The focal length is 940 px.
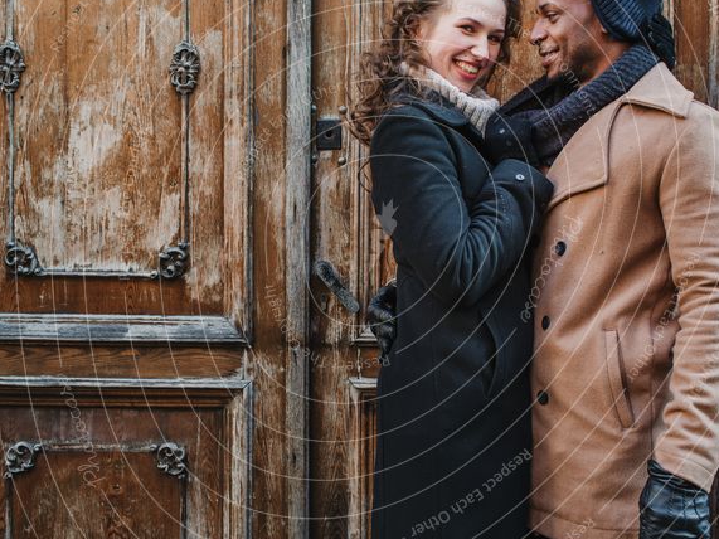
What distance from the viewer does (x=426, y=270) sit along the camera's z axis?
69.0 inches

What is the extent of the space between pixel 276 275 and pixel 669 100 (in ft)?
3.94

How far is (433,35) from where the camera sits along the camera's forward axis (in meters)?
1.97

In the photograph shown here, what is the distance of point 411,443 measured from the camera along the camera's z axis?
190 cm

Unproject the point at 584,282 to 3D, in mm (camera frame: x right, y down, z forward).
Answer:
(431, 25, 1792)

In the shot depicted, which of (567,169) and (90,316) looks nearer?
(567,169)

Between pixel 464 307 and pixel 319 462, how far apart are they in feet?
3.20

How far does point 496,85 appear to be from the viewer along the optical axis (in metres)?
2.55

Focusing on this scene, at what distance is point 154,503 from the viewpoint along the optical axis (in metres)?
2.63

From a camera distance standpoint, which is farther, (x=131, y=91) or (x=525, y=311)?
(x=131, y=91)

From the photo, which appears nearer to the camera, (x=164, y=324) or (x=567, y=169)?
(x=567, y=169)

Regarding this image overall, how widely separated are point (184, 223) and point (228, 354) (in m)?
0.38

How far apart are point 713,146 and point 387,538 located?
102 centimetres

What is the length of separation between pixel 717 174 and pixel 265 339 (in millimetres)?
1328

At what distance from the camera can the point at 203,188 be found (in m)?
2.59

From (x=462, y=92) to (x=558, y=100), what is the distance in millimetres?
255

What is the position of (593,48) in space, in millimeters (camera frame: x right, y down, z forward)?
(471, -444, 1885)

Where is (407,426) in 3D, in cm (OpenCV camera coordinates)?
(10, 32, 190)

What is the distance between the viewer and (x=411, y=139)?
178cm

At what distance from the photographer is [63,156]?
261 centimetres

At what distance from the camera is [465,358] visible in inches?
72.3
